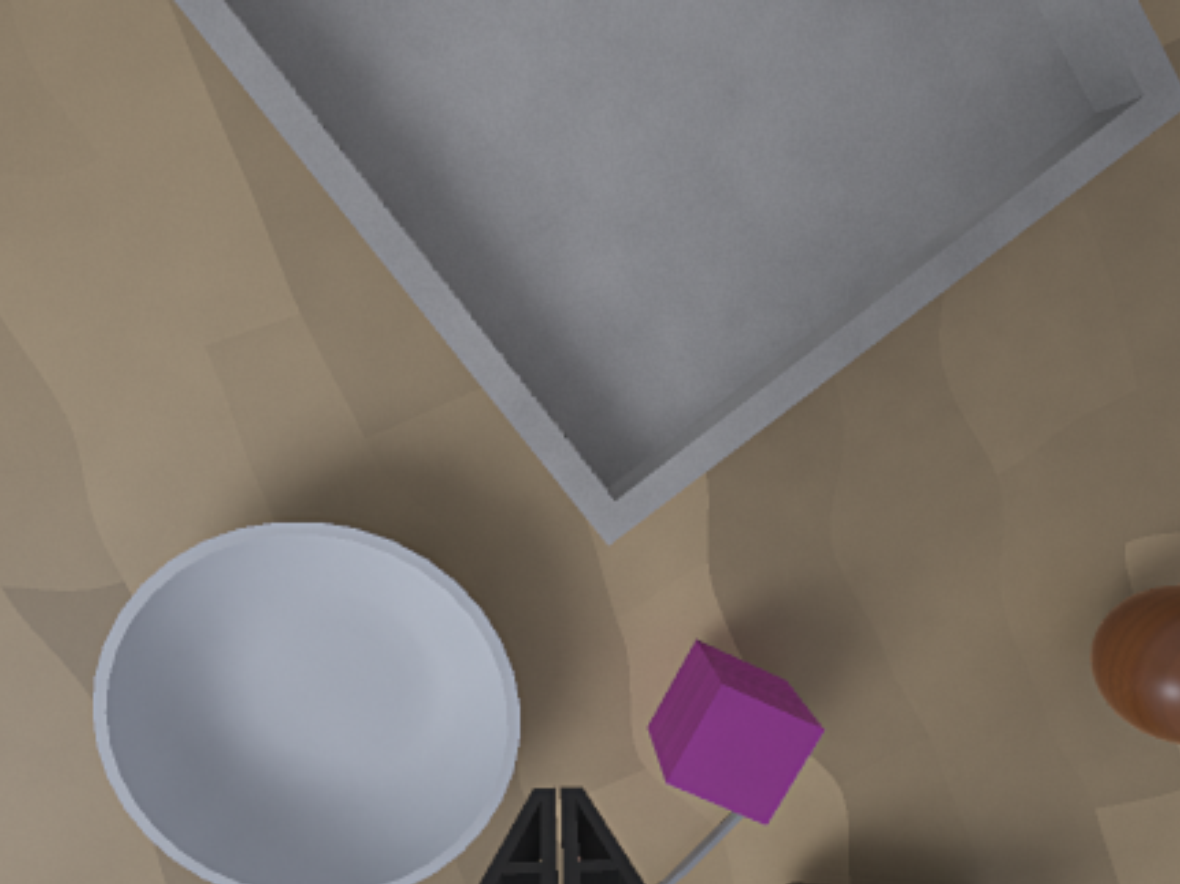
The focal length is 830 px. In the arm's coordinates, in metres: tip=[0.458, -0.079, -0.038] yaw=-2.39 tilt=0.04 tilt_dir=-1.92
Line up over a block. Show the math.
Block: at (732, 734)
Going straight down, the gripper lands at: (545, 681)
Error right in the picture ≈ 0.043 m
Error up in the picture ≈ -0.003 m
Picture right, in the arm's axes = (cos(yaw), sin(yaw)) = (cos(-2.39), sin(-2.39)) = (-0.731, -0.683)
Picture up, in the arm's axes = (-sin(yaw), cos(yaw)) = (0.683, -0.731)
Move = error right · picture right + error up · picture up = 0.043 · (-0.731, -0.683) + (-0.003) · (0.683, -0.731) = (-0.033, -0.027) m
Target = tip + move = (0.458, -0.079) + (-0.033, -0.027) = (0.425, -0.106) m
Distance to move = √((-0.033)² + (-0.027)²) = 0.043 m
Already lined up (within 0.02 m)? 0.043 ≥ 0.02, so no
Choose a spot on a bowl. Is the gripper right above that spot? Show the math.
Bowl: at (305, 712)
Going straight down, the gripper lands at: (545, 681)
Error right in the picture ≈ -0.063 m
Error up in the picture ≈ -0.004 m
Picture right, in the arm's axes = (cos(yaw), sin(yaw)) = (cos(-2.39), sin(-2.39)) = (-0.731, -0.683)
Picture up, in the arm's axes = (-sin(yaw), cos(yaw)) = (0.683, -0.731)
Move = error right · picture right + error up · picture up = -0.063 · (-0.731, -0.683) + (-0.004) · (0.683, -0.731) = (0.043, 0.046) m
Target = tip + move = (0.458, -0.079) + (0.043, 0.046) = (0.501, -0.033) m
Distance to move = √(0.043² + 0.046²) = 0.063 m
Lined up (within 0.02 m)? 0.063 ≥ 0.02, so no
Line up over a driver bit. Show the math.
Driver bit: at (694, 858)
Going straight down, the gripper lands at: (545, 681)
Error right in the picture ≈ 0.039 m
Error up in the picture ≈ -0.055 m
Picture right, in the arm's axes = (cos(yaw), sin(yaw)) = (cos(-2.39), sin(-2.39)) = (-0.731, -0.683)
Picture up, in the arm's axes = (-sin(yaw), cos(yaw)) = (0.683, -0.731)
Move = error right · picture right + error up · picture up = 0.039 · (-0.731, -0.683) + (-0.055) · (0.683, -0.731) = (-0.066, 0.014) m
Target = tip + move = (0.458, -0.079) + (-0.066, 0.014) = (0.392, -0.065) m
Distance to move = √((-0.066)² + 0.014²) = 0.067 m
Already lined up (within 0.02 m)? 0.067 ≥ 0.02, so no
